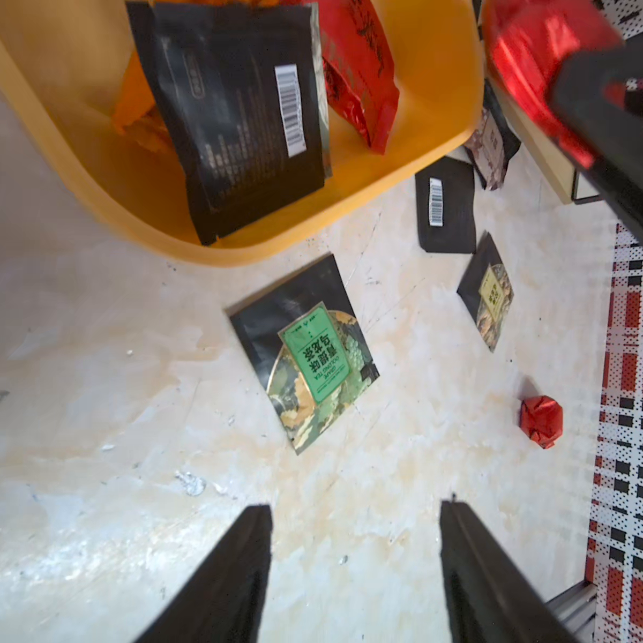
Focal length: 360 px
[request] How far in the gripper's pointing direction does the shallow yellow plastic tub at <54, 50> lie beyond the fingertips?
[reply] About 4.2 in along the axis.
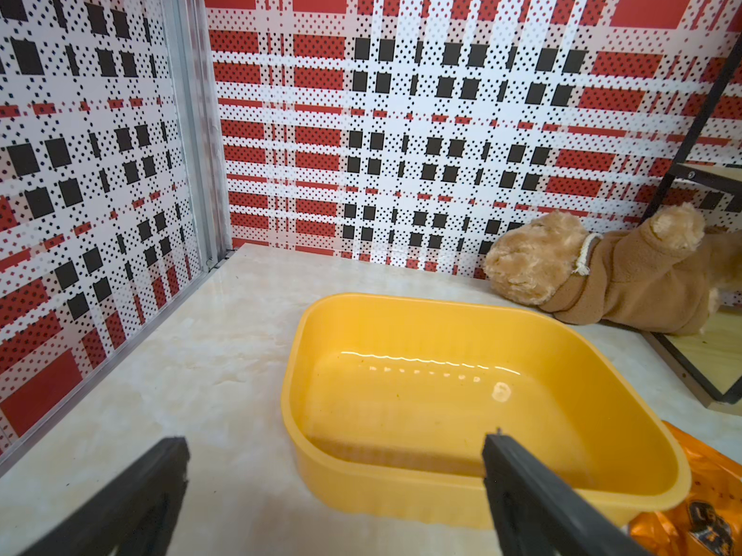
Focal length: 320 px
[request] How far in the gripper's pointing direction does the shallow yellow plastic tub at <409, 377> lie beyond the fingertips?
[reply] About 6.8 in along the axis.
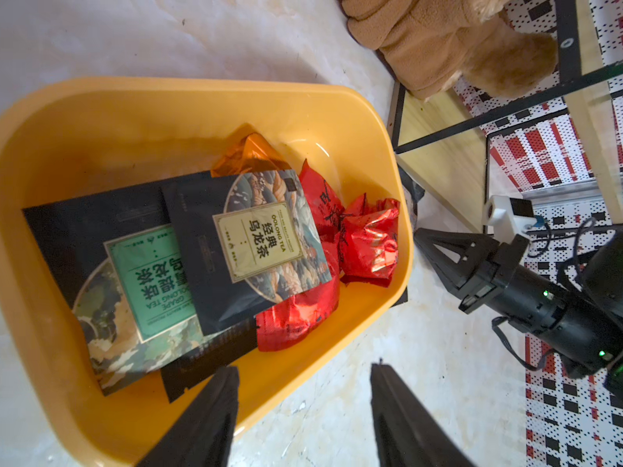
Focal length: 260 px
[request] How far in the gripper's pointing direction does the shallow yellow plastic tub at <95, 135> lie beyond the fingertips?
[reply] About 3.2 in along the axis.
